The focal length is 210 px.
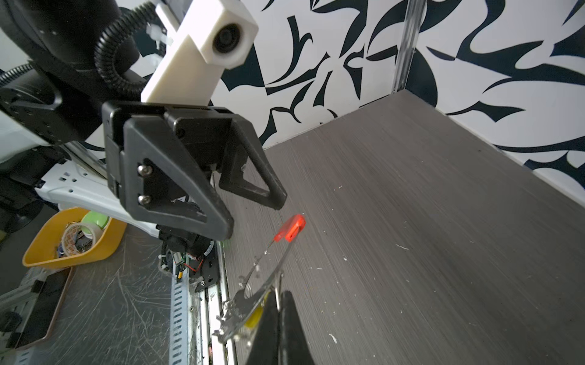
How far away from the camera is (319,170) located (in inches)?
23.08

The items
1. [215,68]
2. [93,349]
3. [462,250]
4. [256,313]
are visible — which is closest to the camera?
[256,313]

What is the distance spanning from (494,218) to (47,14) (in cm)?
66.5

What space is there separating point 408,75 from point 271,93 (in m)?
0.486

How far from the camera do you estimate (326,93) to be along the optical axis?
70.5cm

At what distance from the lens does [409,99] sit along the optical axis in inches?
26.46

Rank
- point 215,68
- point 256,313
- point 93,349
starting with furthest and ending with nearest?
point 93,349
point 215,68
point 256,313

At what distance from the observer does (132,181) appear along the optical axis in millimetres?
130

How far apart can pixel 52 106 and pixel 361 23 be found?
70.1cm

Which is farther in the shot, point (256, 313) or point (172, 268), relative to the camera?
point (172, 268)

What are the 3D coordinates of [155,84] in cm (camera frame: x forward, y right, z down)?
(13.7, -8.2, -6.2)

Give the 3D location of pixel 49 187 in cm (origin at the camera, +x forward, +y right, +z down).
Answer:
(33.6, -37.7, 0.4)

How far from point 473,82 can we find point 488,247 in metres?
0.397

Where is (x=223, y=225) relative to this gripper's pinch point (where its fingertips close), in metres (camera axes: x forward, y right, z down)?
(0.023, -0.031, -0.029)

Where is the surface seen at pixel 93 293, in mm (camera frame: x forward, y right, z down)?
(514, -464, 258)

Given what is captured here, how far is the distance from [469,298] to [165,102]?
1.689 feet

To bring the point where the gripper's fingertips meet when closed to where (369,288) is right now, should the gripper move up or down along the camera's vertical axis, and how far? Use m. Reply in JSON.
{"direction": "down", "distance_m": 0.136}

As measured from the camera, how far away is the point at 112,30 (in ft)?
0.448

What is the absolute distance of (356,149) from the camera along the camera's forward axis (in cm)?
60.0

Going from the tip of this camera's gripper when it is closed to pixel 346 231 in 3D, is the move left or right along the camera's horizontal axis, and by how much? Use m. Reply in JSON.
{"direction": "right", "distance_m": 0.156}

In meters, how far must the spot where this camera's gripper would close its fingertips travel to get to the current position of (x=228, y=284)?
0.412

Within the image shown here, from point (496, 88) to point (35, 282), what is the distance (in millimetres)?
1260

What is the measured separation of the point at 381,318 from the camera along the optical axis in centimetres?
36.1

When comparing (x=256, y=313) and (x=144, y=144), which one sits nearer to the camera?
(x=256, y=313)

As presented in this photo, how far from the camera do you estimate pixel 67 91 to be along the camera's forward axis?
0.176 m

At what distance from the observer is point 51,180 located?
13.35 inches

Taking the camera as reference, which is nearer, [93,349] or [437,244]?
[437,244]
